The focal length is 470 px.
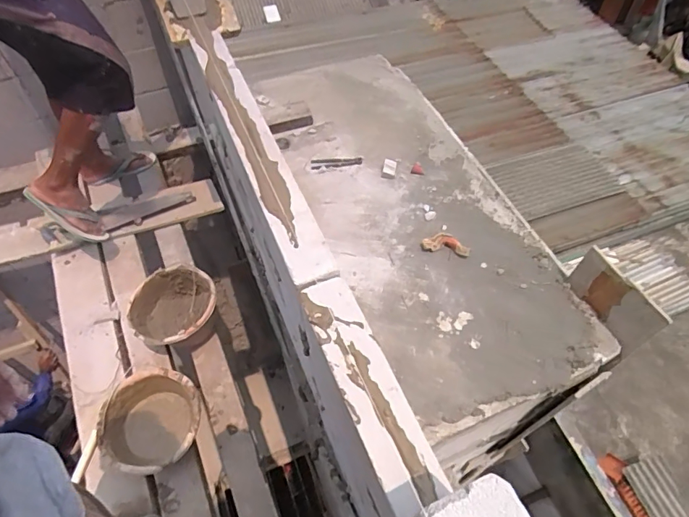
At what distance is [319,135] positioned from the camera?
2151 millimetres

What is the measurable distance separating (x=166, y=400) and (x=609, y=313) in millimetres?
1451

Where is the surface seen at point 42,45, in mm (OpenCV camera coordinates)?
(-786, -553, 1212)

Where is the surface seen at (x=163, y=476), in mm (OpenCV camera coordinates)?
(-489, 589, 1258)

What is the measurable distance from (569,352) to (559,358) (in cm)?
4.0

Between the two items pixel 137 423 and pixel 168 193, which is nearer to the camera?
pixel 137 423

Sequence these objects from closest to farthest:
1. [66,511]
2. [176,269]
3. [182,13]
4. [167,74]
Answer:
[66,511], [182,13], [176,269], [167,74]

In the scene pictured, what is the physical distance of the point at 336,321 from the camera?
0.66 m

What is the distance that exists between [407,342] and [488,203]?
740 millimetres

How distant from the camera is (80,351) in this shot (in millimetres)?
1478

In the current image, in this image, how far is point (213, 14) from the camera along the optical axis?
117.7 centimetres

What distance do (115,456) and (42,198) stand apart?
82.0 cm

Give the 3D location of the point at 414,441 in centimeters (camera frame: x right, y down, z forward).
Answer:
(8.7, 22.7, 57.9)

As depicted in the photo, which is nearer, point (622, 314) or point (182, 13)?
point (182, 13)

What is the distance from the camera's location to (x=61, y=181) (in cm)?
143.0

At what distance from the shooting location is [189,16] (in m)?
1.12

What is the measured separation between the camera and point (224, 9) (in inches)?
45.59

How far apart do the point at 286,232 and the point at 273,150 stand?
0.666 feet

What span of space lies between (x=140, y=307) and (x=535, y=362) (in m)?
1.26

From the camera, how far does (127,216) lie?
169.1cm

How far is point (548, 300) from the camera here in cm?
163.6

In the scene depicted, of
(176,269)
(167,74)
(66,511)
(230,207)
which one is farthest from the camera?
(167,74)
